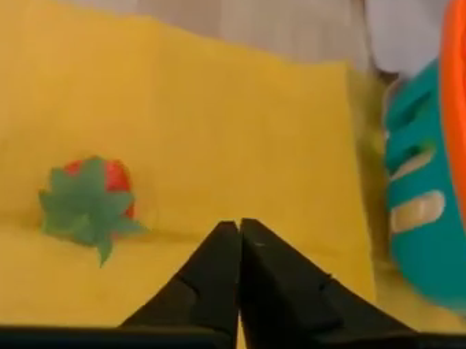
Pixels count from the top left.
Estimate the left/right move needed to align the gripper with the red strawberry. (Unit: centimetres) left by 5.0
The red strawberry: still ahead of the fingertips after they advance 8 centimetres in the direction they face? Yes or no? no
